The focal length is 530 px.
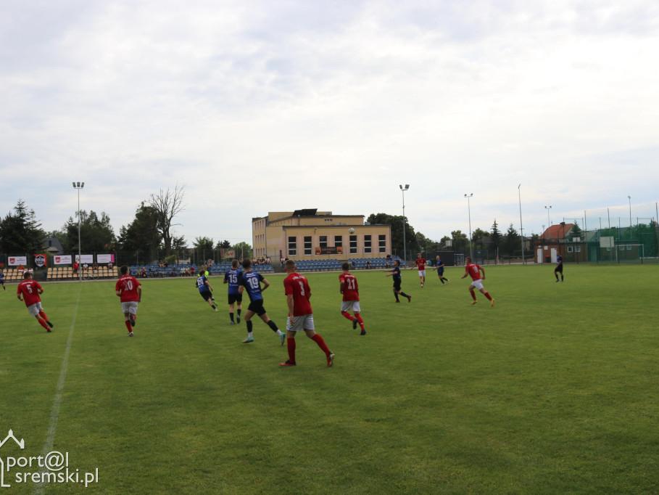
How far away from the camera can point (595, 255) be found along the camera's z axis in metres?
68.5

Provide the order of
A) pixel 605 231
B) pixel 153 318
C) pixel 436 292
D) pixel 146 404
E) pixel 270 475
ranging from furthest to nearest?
pixel 605 231, pixel 436 292, pixel 153 318, pixel 146 404, pixel 270 475

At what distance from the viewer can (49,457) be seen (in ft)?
18.3

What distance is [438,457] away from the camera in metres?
5.41

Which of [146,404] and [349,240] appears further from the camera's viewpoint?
[349,240]

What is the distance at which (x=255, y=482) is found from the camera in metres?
4.90

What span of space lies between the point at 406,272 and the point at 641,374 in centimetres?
4630

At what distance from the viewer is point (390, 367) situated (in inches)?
384

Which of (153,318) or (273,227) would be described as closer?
(153,318)

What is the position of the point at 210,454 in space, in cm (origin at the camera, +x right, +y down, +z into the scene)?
(-125, 217, 556)

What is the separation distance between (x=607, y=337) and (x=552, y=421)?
687cm

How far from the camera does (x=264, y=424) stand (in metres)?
6.52

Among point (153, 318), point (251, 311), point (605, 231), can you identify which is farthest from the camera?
point (605, 231)

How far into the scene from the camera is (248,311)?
13.4 m

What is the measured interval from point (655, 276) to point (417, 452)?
35.0m

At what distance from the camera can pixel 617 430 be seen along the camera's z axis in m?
6.07

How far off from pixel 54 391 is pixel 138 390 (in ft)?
4.38

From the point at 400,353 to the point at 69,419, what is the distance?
21.1 feet

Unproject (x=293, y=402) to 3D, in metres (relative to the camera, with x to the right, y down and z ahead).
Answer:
(-0.52, 2.19, 7.53)

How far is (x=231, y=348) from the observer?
12131 millimetres

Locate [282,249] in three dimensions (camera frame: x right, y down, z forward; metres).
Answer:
(-6.51, 0.26, 73.15)

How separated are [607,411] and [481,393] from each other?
165cm

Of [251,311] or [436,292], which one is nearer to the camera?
[251,311]
